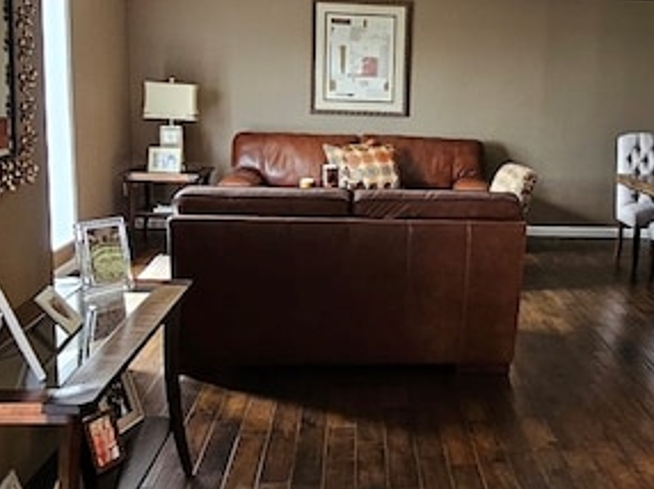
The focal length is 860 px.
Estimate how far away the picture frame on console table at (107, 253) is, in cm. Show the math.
Opposite edges: (105, 217), (104, 288)
Physical size ≈ 22.0 cm
Size in the image = sqrt((105 - 104)^2 + (288 - 217)^2) = 71 px
Distance from the camera = focal length * physical size / size in the image = 860 * 22.0 / 71 = 266.5 cm
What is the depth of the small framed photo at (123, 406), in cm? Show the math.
Opposite edges: (117, 380), (134, 428)
Physical size ≈ 17.9 cm
Size in the image = sqrt((134 - 117)^2 + (428 - 380)^2) = 51 px
Distance from the camera = focal length * physical size / size in the image = 860 * 17.9 / 51 = 301.8 cm
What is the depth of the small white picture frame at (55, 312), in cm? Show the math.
Opposite edges: (40, 291), (80, 329)
Physical size ≈ 14.7 cm
Size in the image = sqrt((80 - 40)^2 + (329 - 291)^2) = 55 px
Distance from the camera = focal length * physical size / size in the image = 860 * 14.7 / 55 = 229.9 cm
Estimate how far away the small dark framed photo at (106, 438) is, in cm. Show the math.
Opposite edges: (96, 413), (111, 468)
Physical size ≈ 17.8 cm
Size in the image = sqrt((111 - 96)^2 + (468 - 413)^2) = 57 px
Distance from the camera = focal length * physical size / size in the image = 860 * 17.8 / 57 = 268.6 cm
